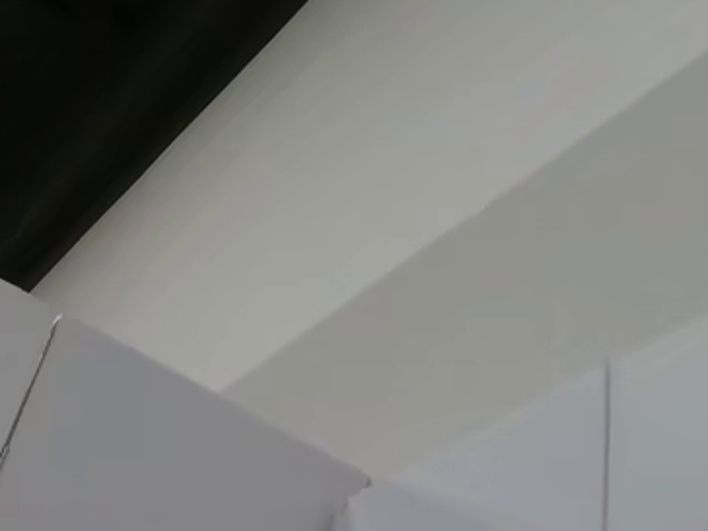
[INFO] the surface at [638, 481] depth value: 39.4 inches
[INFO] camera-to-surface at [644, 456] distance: 40.0 inches
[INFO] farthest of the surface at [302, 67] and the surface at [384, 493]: the surface at [302, 67]
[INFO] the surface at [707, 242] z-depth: 43.1 inches
